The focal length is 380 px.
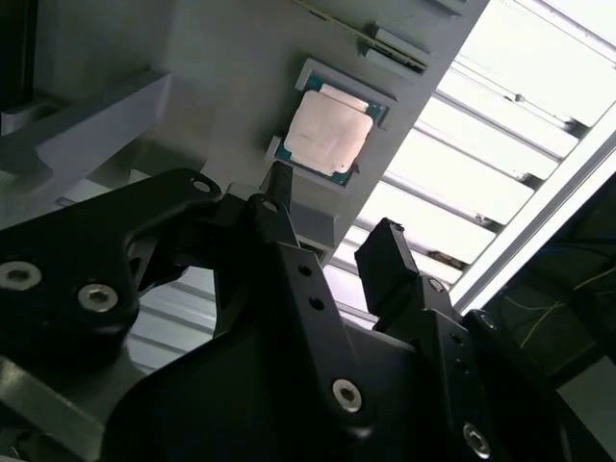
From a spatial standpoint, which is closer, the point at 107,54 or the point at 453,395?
the point at 453,395

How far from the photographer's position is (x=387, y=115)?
8.47 inches

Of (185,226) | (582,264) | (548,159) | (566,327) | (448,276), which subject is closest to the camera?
(185,226)

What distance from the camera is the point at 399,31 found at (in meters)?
0.20

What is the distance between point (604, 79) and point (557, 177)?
0.06 meters

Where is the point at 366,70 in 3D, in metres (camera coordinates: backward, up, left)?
(-0.214, 0.089, -0.034)

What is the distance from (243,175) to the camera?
251 mm

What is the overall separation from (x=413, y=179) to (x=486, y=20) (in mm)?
99

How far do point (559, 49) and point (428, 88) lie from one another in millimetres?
76

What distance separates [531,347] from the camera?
1487 millimetres

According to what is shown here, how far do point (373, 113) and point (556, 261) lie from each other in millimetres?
1300

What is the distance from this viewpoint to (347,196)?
257mm

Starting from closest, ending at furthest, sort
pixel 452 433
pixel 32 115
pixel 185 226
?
pixel 452 433
pixel 185 226
pixel 32 115

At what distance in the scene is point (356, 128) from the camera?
0.22m

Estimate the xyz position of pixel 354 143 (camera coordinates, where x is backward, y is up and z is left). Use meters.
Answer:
(-0.222, 0.050, -0.028)

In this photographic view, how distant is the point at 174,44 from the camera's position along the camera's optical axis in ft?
0.69

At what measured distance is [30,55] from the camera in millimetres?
213

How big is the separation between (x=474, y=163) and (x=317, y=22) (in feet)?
0.44

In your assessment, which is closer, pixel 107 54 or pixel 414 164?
pixel 107 54

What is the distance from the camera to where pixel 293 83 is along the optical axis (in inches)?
8.63

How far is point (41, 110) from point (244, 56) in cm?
12.0

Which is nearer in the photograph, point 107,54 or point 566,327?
point 107,54

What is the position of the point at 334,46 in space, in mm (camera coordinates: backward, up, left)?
(-208, 100, -15)
